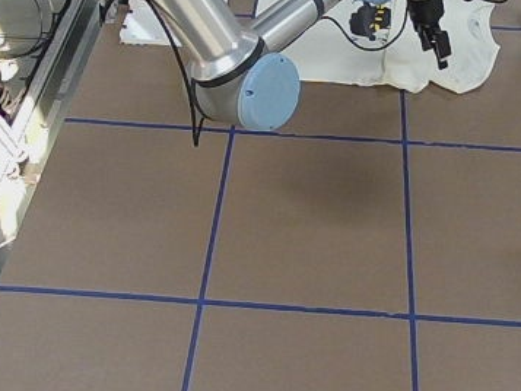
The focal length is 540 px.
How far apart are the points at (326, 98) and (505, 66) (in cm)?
47.2
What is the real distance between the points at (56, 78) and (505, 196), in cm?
203.0
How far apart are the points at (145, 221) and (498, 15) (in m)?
1.07
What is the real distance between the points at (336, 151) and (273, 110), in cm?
44.7
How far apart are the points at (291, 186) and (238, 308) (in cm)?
28.4
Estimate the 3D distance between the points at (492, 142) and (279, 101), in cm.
64.4
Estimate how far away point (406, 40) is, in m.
1.41
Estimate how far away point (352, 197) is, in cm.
115.1
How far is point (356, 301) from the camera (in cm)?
102.1
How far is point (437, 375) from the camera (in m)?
0.94
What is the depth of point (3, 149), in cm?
208.2
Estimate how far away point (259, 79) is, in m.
0.76
